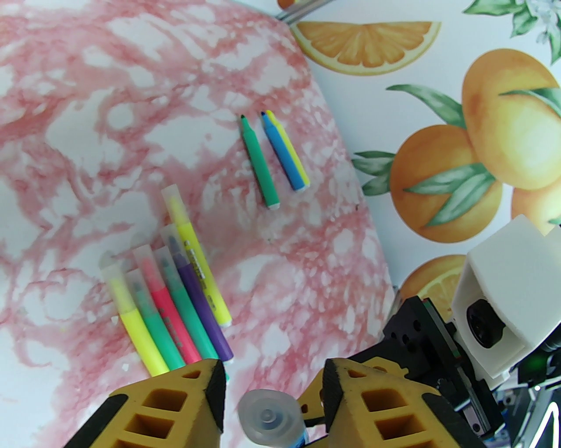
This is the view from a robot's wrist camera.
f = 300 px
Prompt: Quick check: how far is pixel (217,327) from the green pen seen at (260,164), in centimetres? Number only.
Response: 19.1

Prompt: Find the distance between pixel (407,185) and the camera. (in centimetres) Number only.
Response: 60.3

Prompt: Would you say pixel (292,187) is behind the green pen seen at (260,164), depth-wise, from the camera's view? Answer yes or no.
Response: Yes

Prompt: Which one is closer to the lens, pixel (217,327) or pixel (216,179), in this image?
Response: pixel (217,327)

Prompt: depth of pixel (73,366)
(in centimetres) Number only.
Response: 14.7

